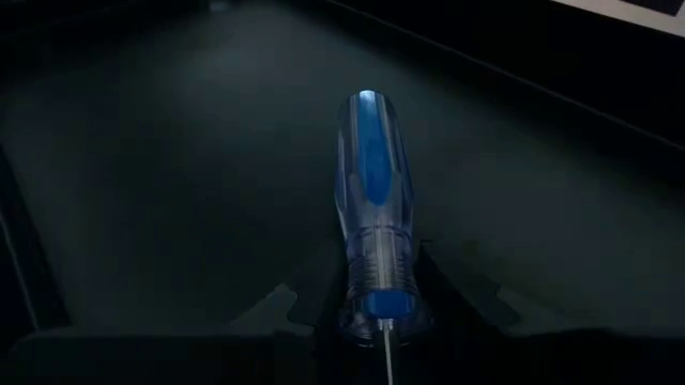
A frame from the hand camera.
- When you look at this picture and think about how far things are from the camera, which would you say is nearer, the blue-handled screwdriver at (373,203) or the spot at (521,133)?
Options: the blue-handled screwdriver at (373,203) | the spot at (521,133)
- the blue-handled screwdriver at (373,203)
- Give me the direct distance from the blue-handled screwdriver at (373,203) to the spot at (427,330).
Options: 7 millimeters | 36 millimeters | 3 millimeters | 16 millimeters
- 36 millimeters
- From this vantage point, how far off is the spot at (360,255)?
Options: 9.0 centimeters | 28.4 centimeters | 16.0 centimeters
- 9.0 centimeters
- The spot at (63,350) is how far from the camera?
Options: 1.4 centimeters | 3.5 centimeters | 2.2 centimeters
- 3.5 centimeters
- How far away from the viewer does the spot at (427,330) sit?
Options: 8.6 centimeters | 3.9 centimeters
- 8.6 centimeters
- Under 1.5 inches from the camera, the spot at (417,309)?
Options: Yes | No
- No
